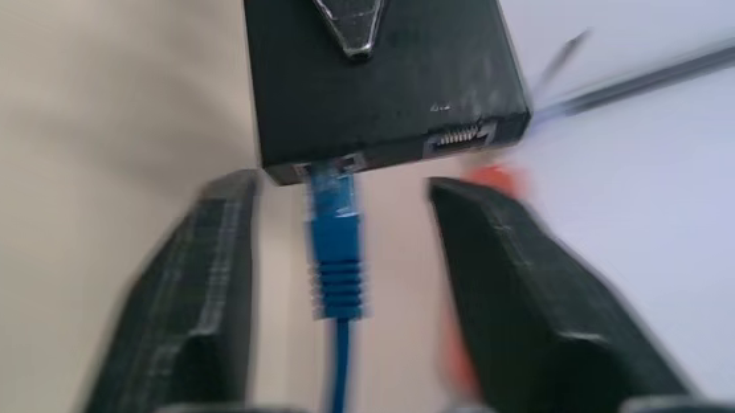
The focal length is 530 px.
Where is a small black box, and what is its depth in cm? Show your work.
Position in the image: (439, 91)
Edge pixels: (255, 92), (507, 37)
Size in the image = √((507 - 255)² + (92 - 37)²) = 258 px
True size ≈ 5.5 cm
Depth = focal length · true size / size in the image = 530 · 5.5 / 258 = 11.3 cm
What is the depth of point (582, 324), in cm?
6.2
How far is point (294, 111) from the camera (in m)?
0.113
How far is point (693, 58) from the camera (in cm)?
72.8
